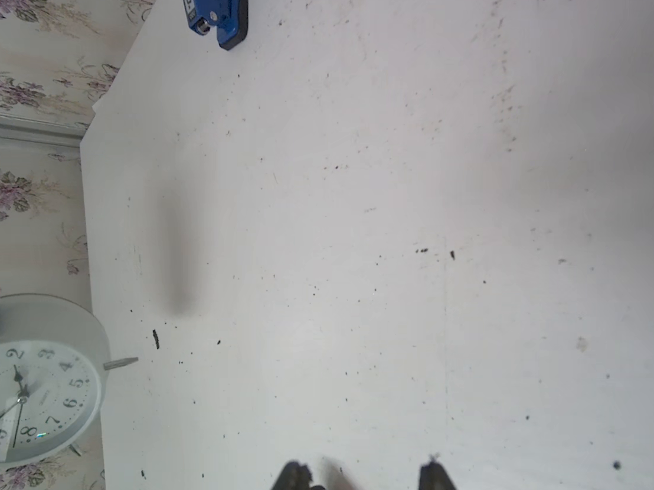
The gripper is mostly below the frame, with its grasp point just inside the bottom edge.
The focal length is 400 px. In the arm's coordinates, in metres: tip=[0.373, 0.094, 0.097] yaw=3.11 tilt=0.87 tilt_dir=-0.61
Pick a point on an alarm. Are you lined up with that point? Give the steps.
Alarm: at (10, 389)
Where the gripper would land if lowered straight down: (520, 385)
Error right in the image ≈ -0.370 m
Error up in the image ≈ -0.063 m
Image right, in the arm's axes = (cos(yaw), sin(yaw)) = (cos(3.11), sin(3.11)) = (-1.000, 0.032)
Image up, in the arm's axes = (-sin(yaw), cos(yaw)) = (-0.032, -1.000)
Move = error right · image right + error up · image up = -0.370 · (-1.000, 0.032) + (-0.063) · (-0.032, -1.000) = (0.372, 0.051) m
Goal = tip + move = (0.373, 0.094) + (0.372, 0.051) = (0.745, 0.145) m
Distance to move = √(0.372² + 0.051²) = 0.375 m
Lined up (within 0.02 m)? 0.375 ≥ 0.02, so no
